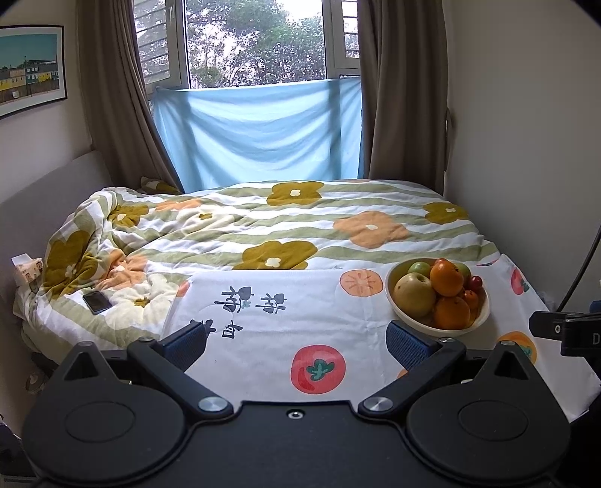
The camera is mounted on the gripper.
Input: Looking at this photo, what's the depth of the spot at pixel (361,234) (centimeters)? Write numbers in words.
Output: One hundred three centimetres.
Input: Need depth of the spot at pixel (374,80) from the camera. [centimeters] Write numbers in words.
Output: One hundred thirty-one centimetres.
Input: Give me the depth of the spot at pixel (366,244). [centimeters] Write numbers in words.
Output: Ninety-eight centimetres.
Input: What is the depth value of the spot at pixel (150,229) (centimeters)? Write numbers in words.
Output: One hundred fourteen centimetres.
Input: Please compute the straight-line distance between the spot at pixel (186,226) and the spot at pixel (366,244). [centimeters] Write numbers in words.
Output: Seventy-six centimetres.
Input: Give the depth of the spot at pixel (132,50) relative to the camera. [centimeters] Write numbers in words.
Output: One hundred eleven centimetres.
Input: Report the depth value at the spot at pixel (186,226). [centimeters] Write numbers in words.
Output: One hundred sixteen centimetres.
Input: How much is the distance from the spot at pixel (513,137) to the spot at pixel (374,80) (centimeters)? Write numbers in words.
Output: Eighty-four centimetres.
